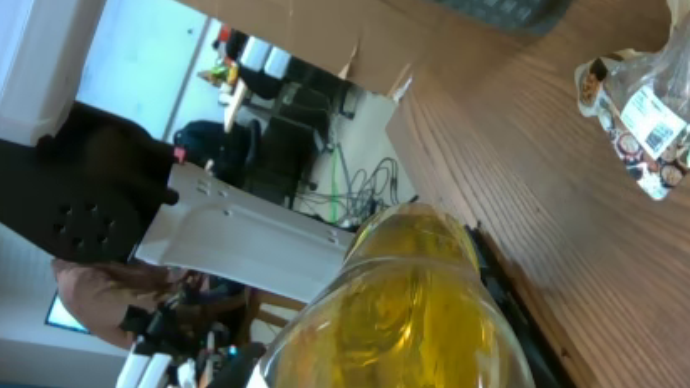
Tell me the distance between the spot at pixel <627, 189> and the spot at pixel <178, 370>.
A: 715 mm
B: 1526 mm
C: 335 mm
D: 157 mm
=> B
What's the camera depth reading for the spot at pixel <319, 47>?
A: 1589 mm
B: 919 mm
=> B
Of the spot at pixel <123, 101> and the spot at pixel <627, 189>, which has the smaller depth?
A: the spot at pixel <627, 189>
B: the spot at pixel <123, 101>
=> A
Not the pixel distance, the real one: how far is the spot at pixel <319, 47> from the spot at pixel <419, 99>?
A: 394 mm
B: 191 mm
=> B
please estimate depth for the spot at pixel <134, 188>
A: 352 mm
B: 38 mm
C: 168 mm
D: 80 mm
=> A
